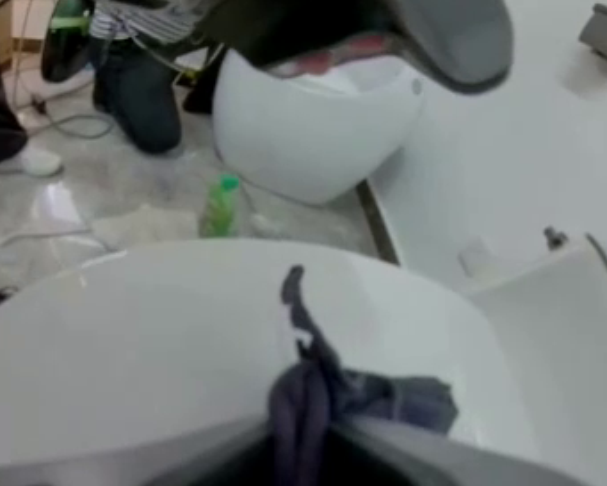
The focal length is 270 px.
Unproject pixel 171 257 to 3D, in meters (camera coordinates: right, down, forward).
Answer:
(-0.080, 0.007, 0.154)

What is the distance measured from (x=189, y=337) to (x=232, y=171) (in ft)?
3.085

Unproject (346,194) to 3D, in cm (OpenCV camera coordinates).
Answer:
(20.6, -23.6, 130.6)

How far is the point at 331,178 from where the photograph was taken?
96.7cm

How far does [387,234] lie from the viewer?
109.8 centimetres

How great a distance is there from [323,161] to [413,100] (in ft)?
1.145

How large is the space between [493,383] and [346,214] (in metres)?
1.022

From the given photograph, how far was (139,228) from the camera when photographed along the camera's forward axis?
2.162 feet

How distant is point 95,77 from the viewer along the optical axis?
800mm

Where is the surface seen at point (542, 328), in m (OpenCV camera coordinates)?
(0.302, 0.096, 0.263)

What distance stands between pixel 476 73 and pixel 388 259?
1016mm

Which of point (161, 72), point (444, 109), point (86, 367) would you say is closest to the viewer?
point (86, 367)

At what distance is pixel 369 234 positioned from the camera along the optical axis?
3.881 ft

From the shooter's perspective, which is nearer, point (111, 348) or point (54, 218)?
point (111, 348)

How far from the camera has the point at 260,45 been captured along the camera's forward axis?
109 mm

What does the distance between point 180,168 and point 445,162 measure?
0.941 metres

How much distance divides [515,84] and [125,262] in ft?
3.649

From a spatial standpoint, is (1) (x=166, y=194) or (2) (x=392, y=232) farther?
(2) (x=392, y=232)

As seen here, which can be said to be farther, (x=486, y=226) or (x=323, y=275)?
(x=486, y=226)

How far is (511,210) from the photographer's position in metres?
0.652

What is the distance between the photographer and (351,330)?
192mm

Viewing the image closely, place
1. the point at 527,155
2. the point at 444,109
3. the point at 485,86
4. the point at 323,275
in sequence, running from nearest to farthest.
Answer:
1. the point at 485,86
2. the point at 323,275
3. the point at 527,155
4. the point at 444,109

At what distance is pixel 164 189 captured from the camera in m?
0.793
